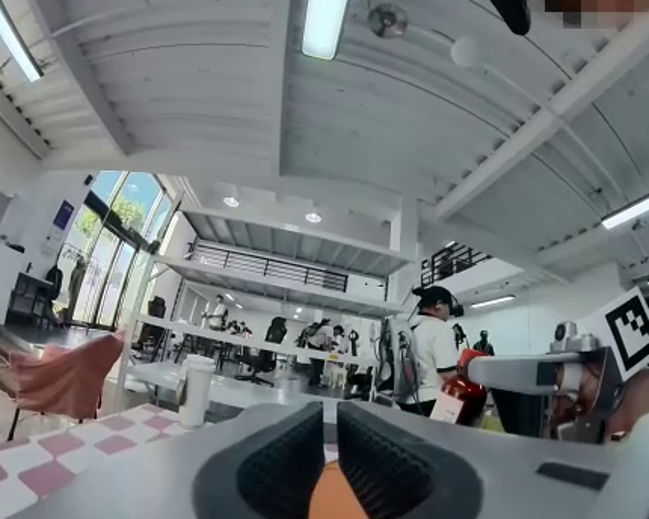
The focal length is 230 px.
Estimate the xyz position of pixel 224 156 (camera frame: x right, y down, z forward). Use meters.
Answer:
(-1.116, -1.186, 2.400)

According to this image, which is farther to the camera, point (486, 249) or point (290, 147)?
point (486, 249)

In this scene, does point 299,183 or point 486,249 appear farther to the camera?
point 486,249

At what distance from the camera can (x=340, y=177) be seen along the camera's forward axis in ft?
8.291

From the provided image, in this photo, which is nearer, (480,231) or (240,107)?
(240,107)

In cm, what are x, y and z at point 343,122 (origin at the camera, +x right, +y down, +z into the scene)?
(16.2, -122.1, 191.8)

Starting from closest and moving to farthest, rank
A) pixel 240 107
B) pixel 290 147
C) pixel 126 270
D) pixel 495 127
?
pixel 495 127 < pixel 240 107 < pixel 290 147 < pixel 126 270

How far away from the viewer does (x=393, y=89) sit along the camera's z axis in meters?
1.543

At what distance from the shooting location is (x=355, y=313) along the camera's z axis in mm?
2088

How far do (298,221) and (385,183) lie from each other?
18.301ft

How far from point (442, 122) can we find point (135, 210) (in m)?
6.563

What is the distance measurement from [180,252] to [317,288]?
718.8 centimetres

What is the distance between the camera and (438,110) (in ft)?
5.250

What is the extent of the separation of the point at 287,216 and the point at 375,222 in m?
2.981

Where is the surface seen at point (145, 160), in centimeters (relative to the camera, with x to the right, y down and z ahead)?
(-212.4, -125.5, 229.0)

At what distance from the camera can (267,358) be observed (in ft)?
9.817

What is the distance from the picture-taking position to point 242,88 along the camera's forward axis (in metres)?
1.679

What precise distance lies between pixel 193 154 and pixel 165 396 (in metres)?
2.529

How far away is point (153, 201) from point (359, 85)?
650.3 cm

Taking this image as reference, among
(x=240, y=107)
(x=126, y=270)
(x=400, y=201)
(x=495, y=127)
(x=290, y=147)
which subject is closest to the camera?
(x=495, y=127)

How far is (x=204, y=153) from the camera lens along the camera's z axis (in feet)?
7.810

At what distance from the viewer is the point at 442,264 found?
5806mm

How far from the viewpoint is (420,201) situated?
266.8cm
